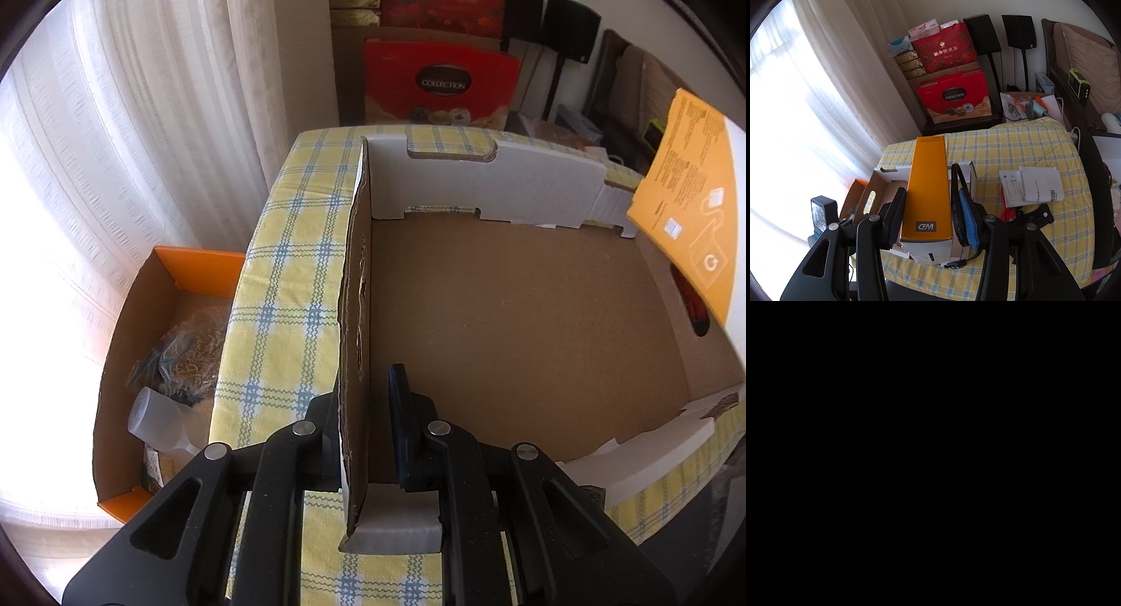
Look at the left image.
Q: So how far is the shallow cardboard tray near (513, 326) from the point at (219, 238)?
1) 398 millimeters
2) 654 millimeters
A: 1
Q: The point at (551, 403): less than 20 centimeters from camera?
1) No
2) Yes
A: 2
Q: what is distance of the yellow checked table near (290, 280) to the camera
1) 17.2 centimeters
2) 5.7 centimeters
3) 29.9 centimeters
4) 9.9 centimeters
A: 1
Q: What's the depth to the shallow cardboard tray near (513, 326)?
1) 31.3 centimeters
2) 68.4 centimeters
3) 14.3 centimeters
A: 3
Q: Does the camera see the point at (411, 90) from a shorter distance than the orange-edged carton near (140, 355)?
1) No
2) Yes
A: 1
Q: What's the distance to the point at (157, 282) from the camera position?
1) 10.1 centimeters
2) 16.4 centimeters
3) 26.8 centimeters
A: 3
